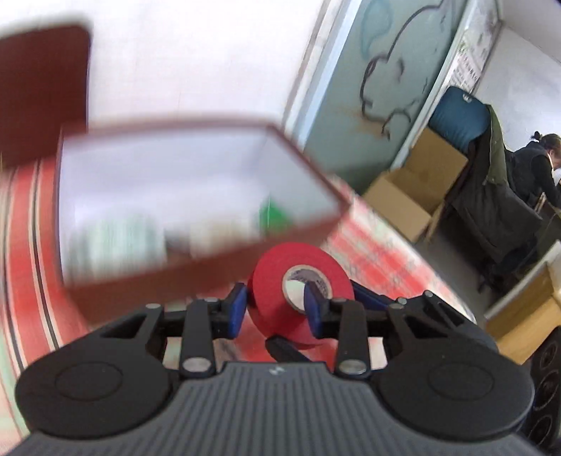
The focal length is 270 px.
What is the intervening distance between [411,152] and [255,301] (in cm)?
147.9

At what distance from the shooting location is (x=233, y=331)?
0.320 feet

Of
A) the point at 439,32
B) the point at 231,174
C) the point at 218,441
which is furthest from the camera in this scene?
the point at 439,32

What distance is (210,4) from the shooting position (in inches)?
12.97

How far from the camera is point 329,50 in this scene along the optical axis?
53.8cm

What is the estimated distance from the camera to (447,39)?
84.3 centimetres

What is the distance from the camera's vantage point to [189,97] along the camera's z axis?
0.454m

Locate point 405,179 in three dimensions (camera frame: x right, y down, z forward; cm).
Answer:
(71.4, -27.7, 136.7)

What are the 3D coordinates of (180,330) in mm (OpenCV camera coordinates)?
(-37, 38, 89)

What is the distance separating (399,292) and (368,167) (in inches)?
38.25

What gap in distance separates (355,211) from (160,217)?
31.6 centimetres

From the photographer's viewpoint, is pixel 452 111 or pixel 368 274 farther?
pixel 452 111

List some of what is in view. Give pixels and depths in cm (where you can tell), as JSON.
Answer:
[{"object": "red tape roll", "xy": [299, 285]}, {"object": "brown box", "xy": [196, 196], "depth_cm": 35.4}]

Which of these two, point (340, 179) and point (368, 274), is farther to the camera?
point (340, 179)

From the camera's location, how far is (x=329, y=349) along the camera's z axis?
24.9 centimetres

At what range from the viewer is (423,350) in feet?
0.201

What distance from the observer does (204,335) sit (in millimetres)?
73

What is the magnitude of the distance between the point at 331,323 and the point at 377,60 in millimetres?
875
